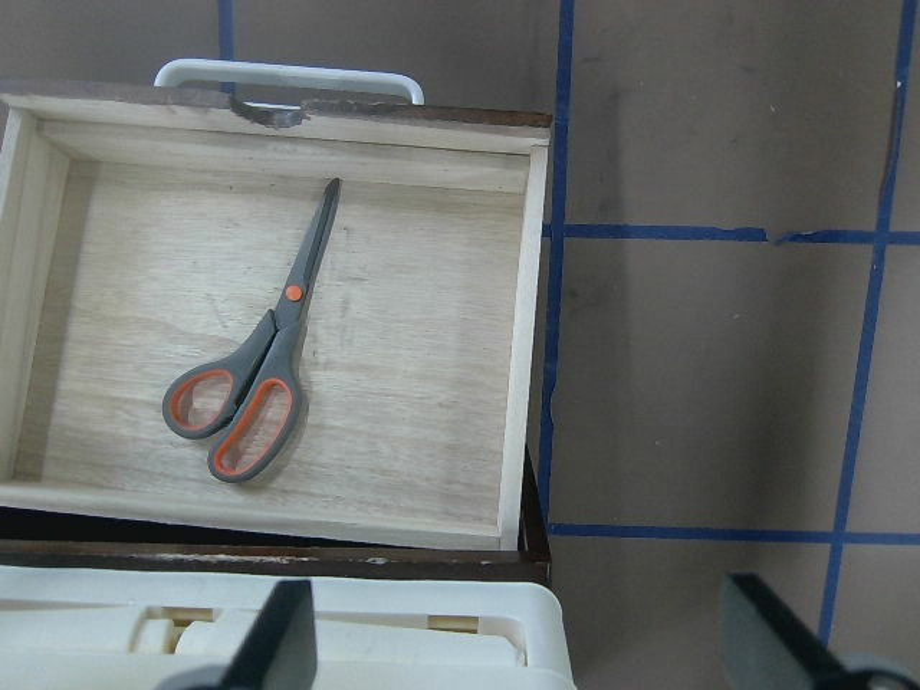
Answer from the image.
Q1. Give the two-axis move, ignoring depth, that centers the gripper on the scissors at (253, 381). In cm, please. Reply in plain English.
A1. In the wrist camera view, aligning the jaws with the scissors at (253, 381) takes a move of 14.2 centimetres left and 1.3 centimetres up.

Q2. Teleop check — nudging the hand 50 centimetres forward, would it still be short of the scissors at (253, 381)?
A2. nope

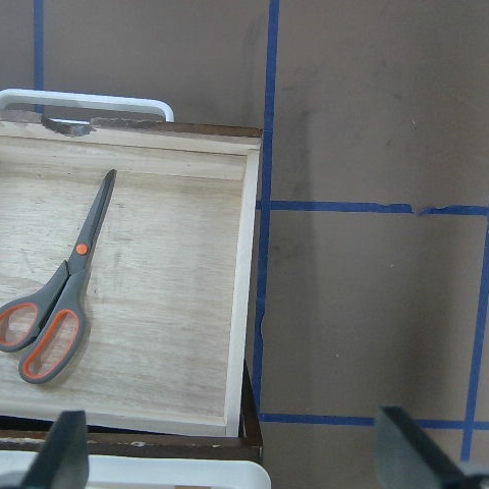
Q3. Teleop check — nudging the hand 10 centimetres forward, would it still be short of the scissors at (44, 321)?
A3. yep

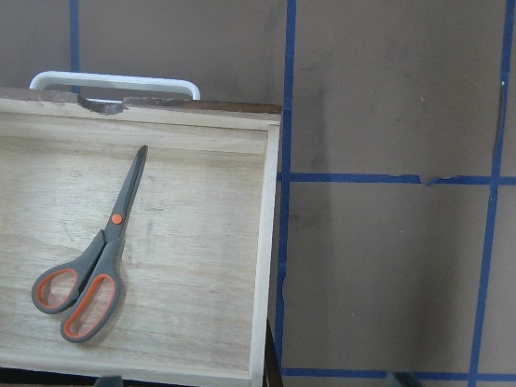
Q4. Teleop check — nudging the hand 10 centimetres forward, would it still be short of the scissors at (84, 284)?
A4. yep

